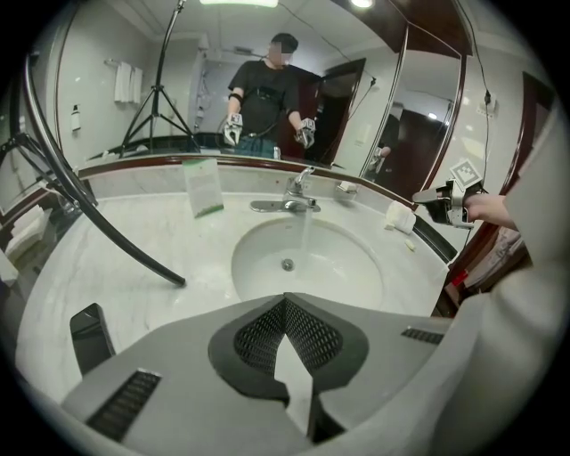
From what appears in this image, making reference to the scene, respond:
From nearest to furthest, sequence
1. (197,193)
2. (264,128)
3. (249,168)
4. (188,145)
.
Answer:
(197,193) → (249,168) → (264,128) → (188,145)

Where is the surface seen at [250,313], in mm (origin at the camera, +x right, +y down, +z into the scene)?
(-20, 58, 77)

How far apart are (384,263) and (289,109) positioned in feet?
3.67

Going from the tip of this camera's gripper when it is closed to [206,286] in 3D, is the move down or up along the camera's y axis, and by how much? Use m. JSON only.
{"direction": "down", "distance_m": 0.051}

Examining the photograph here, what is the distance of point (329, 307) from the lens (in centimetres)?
8.0

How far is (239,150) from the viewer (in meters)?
0.95

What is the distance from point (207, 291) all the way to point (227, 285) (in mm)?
35

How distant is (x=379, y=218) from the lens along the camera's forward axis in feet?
2.02

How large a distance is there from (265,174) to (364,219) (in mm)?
472

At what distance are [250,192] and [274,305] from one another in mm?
451

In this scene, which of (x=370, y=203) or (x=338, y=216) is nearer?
(x=338, y=216)

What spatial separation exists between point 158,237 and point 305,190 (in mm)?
533

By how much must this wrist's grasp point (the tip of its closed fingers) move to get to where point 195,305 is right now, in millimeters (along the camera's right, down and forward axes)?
(-141, 72, 59)

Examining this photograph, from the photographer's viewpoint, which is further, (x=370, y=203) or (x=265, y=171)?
(x=370, y=203)

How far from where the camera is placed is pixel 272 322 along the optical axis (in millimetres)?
85

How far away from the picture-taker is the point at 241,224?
346mm

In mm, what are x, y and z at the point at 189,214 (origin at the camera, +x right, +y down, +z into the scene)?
(-253, -30, 326)

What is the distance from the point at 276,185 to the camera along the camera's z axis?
505 mm

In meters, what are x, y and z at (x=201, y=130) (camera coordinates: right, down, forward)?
(-1.216, -1.451, 1.622)

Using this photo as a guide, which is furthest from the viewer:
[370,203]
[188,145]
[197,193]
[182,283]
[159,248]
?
[188,145]

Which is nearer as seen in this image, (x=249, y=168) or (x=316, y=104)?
(x=249, y=168)

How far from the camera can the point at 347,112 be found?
91.3 centimetres

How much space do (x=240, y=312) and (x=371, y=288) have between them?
40.7 centimetres

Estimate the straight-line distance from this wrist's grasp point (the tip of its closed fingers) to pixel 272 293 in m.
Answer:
0.32

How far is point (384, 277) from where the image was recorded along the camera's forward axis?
1.037 ft

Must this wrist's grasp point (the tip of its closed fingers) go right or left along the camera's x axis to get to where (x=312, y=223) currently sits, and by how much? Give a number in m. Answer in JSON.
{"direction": "right", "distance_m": 0.101}

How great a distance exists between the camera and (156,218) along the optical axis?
0.28 meters
